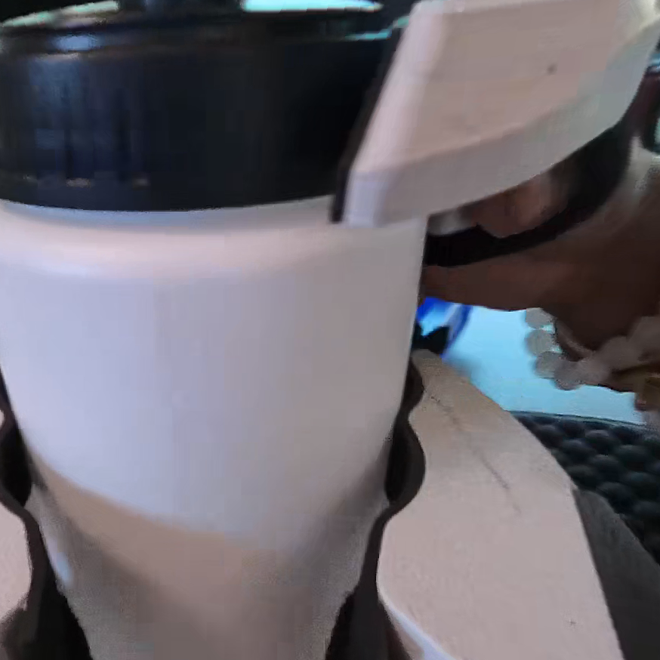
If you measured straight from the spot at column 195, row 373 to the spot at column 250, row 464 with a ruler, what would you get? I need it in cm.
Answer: About 1.4 cm.
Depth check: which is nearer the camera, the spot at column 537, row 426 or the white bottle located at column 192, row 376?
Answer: The white bottle located at column 192, row 376.
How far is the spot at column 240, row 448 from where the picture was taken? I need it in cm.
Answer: About 6.9 cm.
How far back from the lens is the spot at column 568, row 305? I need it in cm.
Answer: About 20.4 cm.
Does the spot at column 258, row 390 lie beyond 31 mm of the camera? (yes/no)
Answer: Yes.
